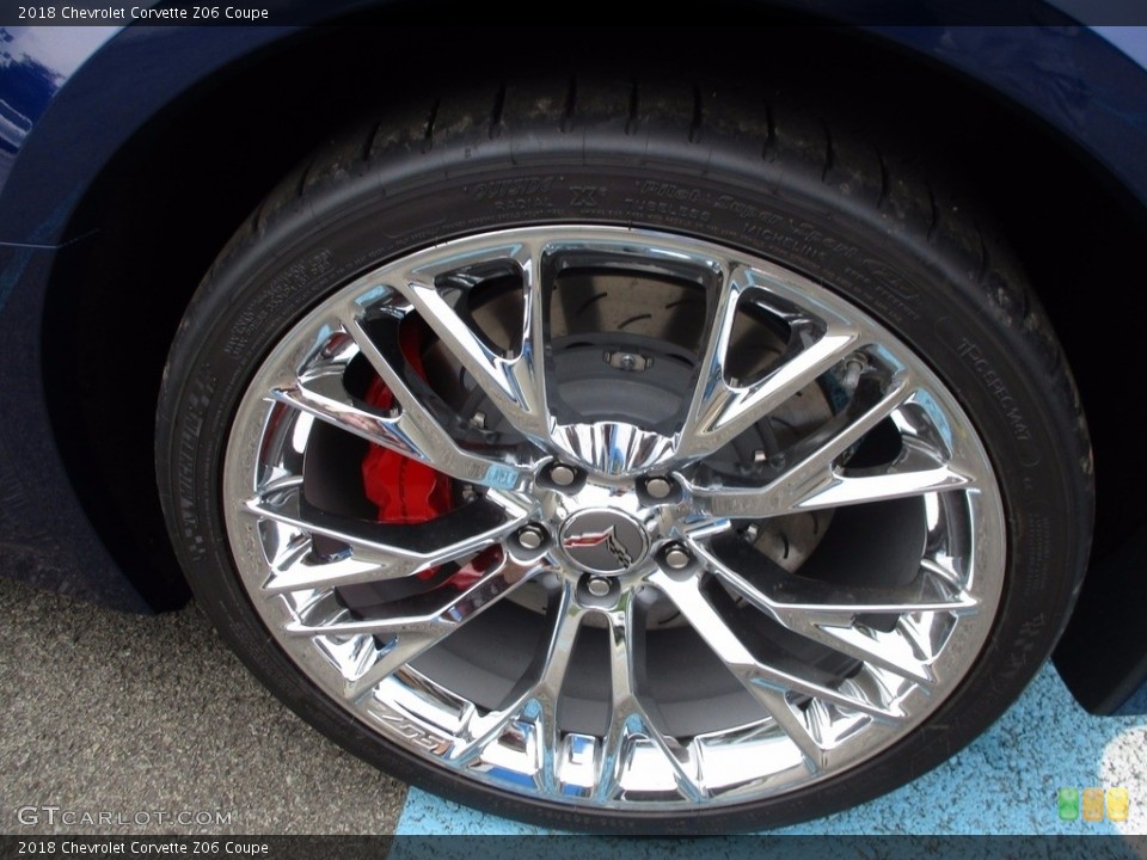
Say the depth of the wheel spoke at 374,541. -> The depth is 111.6 cm.
Can you tell how far the red brake caliper at 412,477 is from the camera? -> I'd say 120.5 cm.
Estimate the camera's range to the wheel center cap at 603,541. -> Roughly 109.5 cm from the viewpoint.
Estimate depth: the tire at 624,461. -> Looks like 106.8 cm.
Along the viewing direction, how far away is the spot at 1106,701? -> Looks like 118.9 cm.
